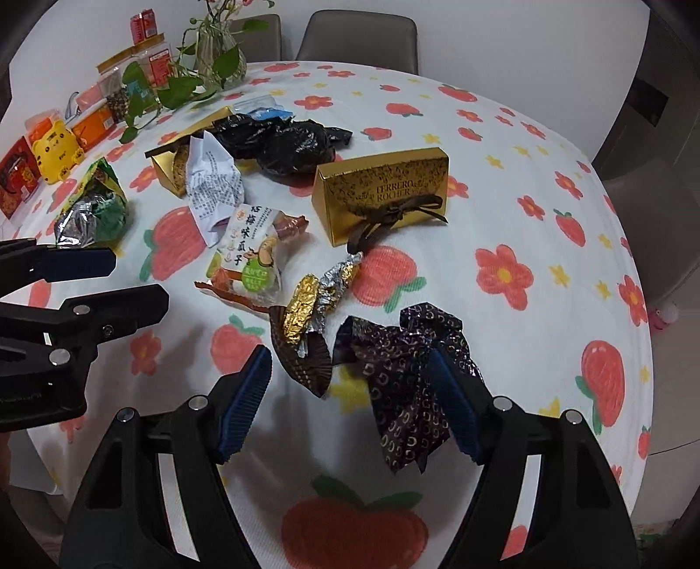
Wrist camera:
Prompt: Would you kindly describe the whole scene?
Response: A table with a white cloth printed with red fruit, flowers and yellow stars is scattered with wrappers, foil, snack packaging and gold boxes. A leafy plant in a glass vase and various containers stand towards the back left, with grey chairs behind the table. Black gripper parts reach in from the bottom and left edges.

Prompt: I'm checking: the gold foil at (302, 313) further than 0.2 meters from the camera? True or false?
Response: False.

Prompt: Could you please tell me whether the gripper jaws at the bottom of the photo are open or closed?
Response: Open

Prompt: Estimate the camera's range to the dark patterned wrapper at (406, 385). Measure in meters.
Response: 0.114 meters.

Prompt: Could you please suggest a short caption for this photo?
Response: Sweet wrappers on a cheerful tablecloth

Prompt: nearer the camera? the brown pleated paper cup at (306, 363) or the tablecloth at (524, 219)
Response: The brown pleated paper cup.

